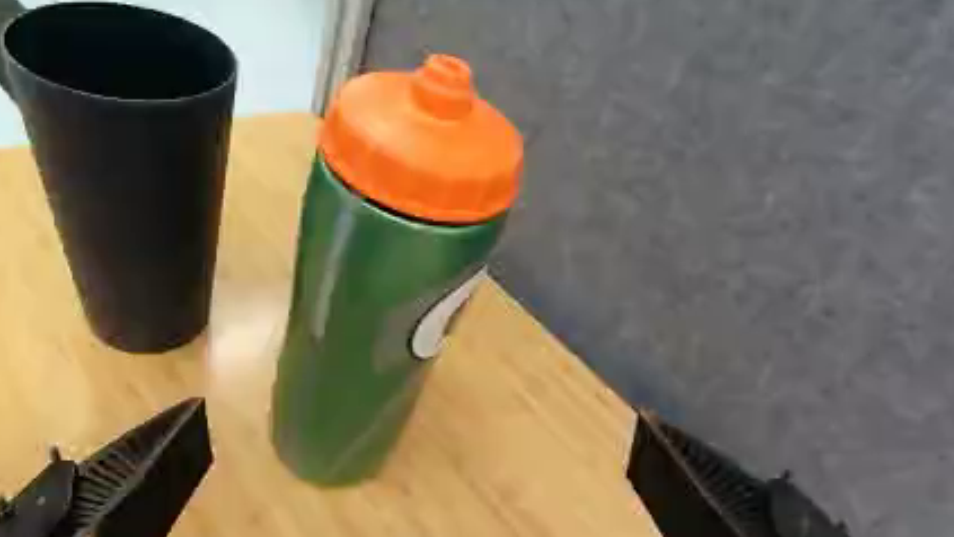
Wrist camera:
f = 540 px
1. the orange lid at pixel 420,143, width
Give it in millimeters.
50 millimetres
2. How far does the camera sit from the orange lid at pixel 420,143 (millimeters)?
165 millimetres
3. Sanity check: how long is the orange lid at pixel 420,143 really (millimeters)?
71 millimetres
